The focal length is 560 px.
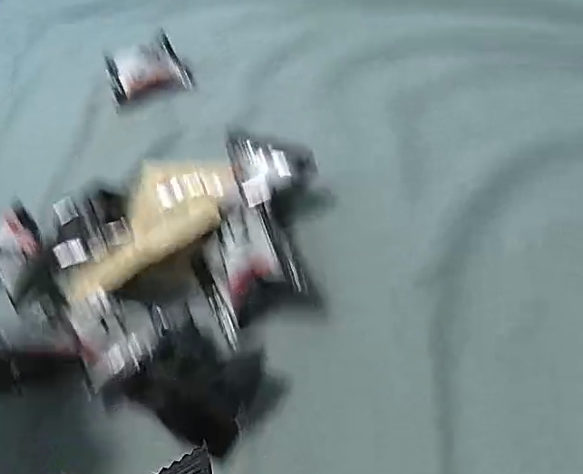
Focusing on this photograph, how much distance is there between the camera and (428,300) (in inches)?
10.71

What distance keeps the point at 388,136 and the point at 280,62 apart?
0.13m

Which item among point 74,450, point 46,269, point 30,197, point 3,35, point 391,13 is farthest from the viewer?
point 3,35

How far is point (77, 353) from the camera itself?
0.27m

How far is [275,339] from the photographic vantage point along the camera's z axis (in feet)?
0.90

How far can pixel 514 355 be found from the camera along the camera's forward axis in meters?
0.24

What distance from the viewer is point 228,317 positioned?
0.29 metres

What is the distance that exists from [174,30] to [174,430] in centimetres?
42.2

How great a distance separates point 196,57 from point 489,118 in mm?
260

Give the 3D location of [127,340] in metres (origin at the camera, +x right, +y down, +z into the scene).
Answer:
(-0.082, 0.051, 0.267)

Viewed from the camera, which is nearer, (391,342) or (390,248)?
(391,342)

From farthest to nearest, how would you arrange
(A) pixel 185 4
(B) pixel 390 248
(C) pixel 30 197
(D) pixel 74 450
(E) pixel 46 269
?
(A) pixel 185 4 > (C) pixel 30 197 > (E) pixel 46 269 > (B) pixel 390 248 > (D) pixel 74 450

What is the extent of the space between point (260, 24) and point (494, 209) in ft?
0.97

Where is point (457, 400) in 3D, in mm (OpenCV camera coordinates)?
(77, 67, 236)

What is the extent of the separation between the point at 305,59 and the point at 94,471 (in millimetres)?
341

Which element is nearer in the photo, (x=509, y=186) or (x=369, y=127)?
(x=509, y=186)

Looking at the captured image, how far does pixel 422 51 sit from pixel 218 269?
256mm

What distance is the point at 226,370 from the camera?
24.3 centimetres

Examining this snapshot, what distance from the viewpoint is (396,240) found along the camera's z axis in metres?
0.30

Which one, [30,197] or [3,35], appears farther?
[3,35]

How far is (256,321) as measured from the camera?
284mm

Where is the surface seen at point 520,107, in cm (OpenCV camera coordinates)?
(15.9, -9.3, 35.2)

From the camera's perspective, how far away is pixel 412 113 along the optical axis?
36.7 cm
